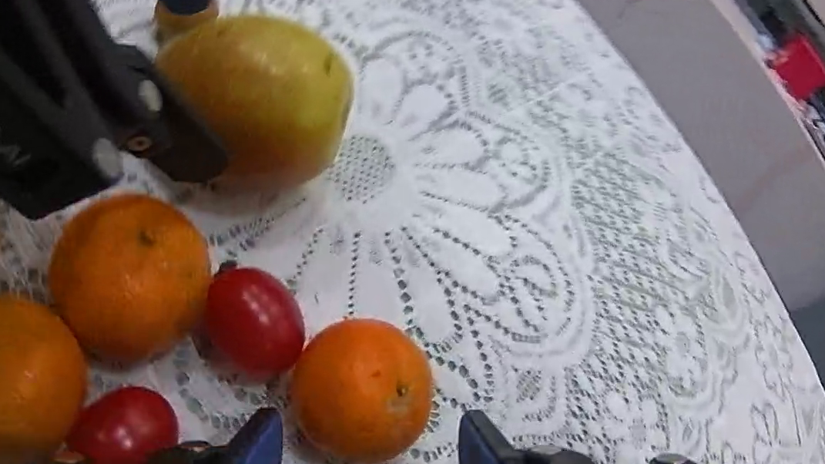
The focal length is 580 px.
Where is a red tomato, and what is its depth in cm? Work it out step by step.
Position in the image: (256, 324)
Edges: (232, 363), (275, 278)
Size in the image = √((275 - 232)² + (363 - 278)²) = 95 px
Actual size ≈ 2.8 cm
Depth = focal length · actual size / size in the image = 580 · 2.8 / 95 = 17.1 cm
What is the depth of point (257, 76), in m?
0.16
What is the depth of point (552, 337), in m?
0.25
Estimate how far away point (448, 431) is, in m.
0.21
